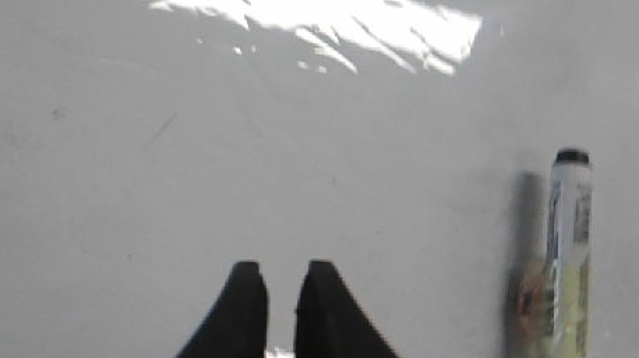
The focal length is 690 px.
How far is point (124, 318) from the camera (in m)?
0.24
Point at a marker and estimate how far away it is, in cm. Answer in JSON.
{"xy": [567, 265], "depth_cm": 27.8}
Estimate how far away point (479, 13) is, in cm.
31.6
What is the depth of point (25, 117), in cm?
23.9
